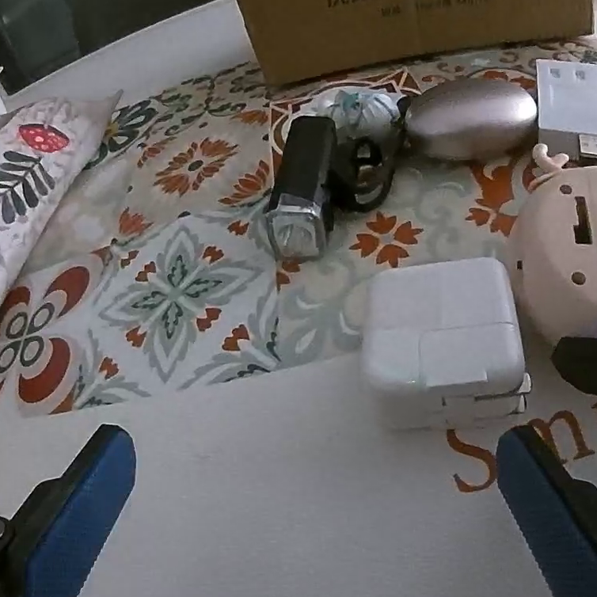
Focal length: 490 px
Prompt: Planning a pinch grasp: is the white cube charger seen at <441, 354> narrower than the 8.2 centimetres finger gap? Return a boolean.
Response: true

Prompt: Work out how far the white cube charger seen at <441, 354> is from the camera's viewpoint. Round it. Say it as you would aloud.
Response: twelve centimetres

